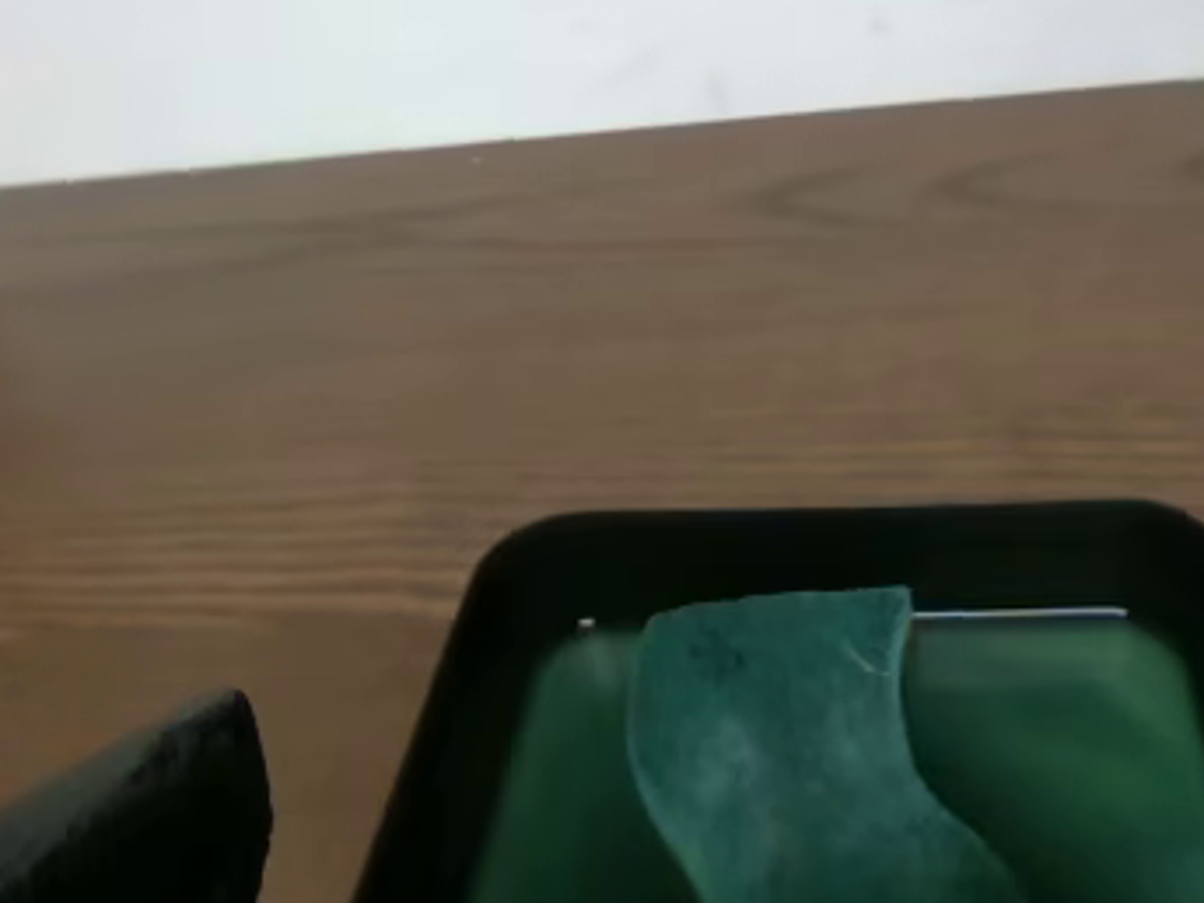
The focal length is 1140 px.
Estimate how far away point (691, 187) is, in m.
0.56
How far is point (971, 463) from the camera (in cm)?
36.8
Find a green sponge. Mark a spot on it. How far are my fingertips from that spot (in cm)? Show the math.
Where the fingertips would meet: at (736, 756), depth ≈ 9.5 cm
Green sponge: at (852, 883), depth ≈ 22.5 cm
Forward = object depth − fingertip depth = 22.5 − 9.5 = 13.0 cm
Right of the fingertips ≈ 2.2 cm
Down from the fingertips ≈ 7.1 cm
Straight-line distance = √(forward² + right² + down²) = √(13.0² + 2.2² + 7.1²) = 15.0 cm
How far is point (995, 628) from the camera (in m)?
0.30
